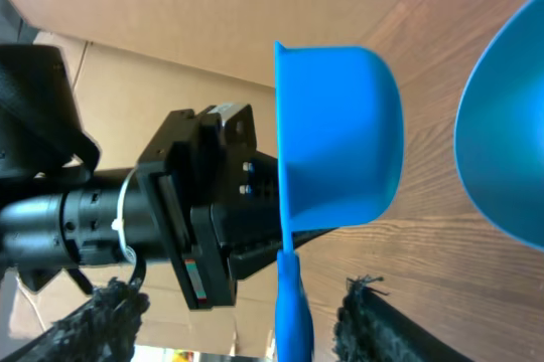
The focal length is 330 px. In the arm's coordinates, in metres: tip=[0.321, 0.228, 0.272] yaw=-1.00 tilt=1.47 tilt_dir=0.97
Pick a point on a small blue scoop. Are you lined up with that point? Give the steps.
Small blue scoop: at (337, 92)
Where the gripper would land, going straight down: right of the picture
Gap right in the picture ≈ 0.035 m, ignoring height (the point only appears left of the landing spot because of the viewpoint)
Gap up in the picture ≈ 0.064 m
Picture right, in the arm's axes = (cos(yaw), sin(yaw)) = (cos(-1.00), sin(-1.00)) = (0.540, -0.841)
Picture up, in the arm's axes = (-sin(yaw), cos(yaw)) = (0.841, 0.540)
Move = gap right * picture right + gap up * picture up = 0.035 * (0.540, -0.841) + 0.064 * (0.841, 0.540) = (0.073, 0.005) m
New position = tip + move = (0.321, 0.228) + (0.073, 0.005) = (0.394, 0.233) m
Distance to move = sqrt(0.073^2 + 0.005^2) = 0.073 m
Lined up (within 0.02 m)? 0.073 >= 0.02, so no
